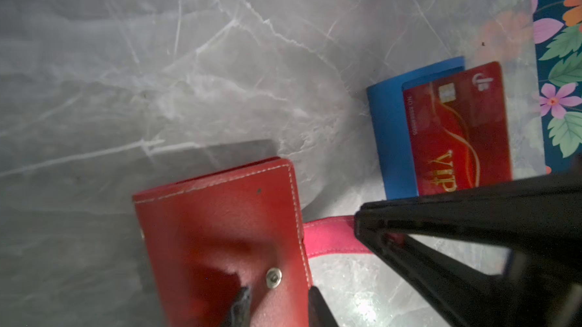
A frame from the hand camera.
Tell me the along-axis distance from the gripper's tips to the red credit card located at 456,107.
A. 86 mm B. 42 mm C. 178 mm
A

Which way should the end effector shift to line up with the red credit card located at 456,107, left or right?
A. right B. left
A

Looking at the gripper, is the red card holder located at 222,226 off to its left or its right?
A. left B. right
A

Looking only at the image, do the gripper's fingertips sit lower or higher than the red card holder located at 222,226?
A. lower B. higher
A

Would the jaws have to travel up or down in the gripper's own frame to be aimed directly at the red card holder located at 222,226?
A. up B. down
A

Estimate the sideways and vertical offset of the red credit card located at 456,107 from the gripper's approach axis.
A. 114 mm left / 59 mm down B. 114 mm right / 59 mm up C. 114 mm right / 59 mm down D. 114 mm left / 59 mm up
B

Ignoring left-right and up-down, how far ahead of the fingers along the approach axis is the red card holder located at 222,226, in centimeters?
1.2 cm

